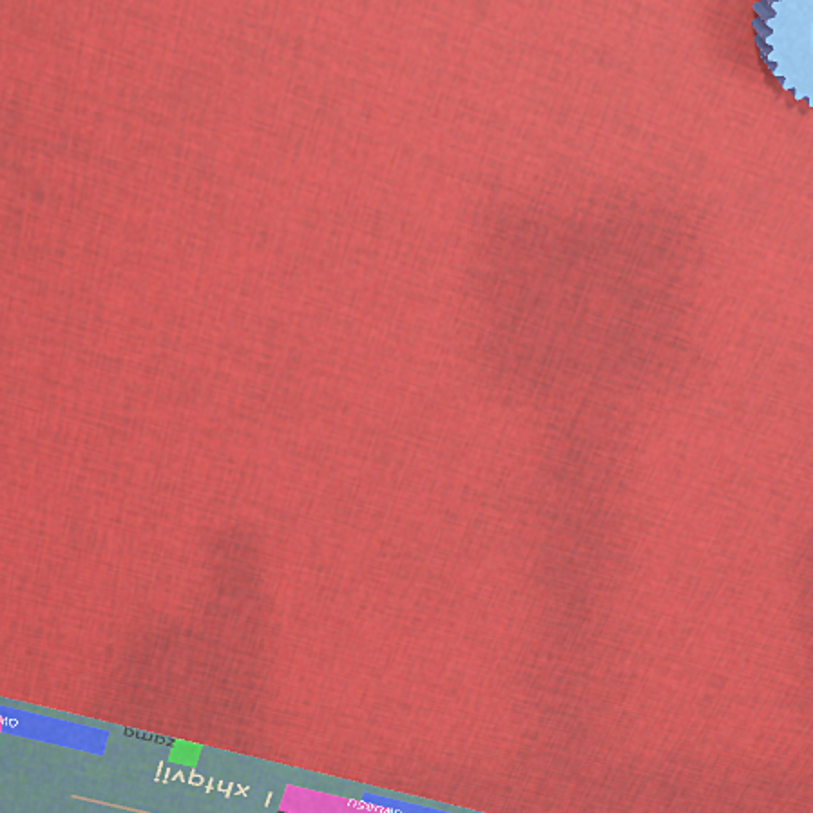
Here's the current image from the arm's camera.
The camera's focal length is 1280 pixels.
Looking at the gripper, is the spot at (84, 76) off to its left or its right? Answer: left
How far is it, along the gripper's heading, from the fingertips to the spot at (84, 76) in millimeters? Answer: 181
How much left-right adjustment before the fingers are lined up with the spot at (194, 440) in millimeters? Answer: left 81
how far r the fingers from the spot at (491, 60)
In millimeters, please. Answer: 186
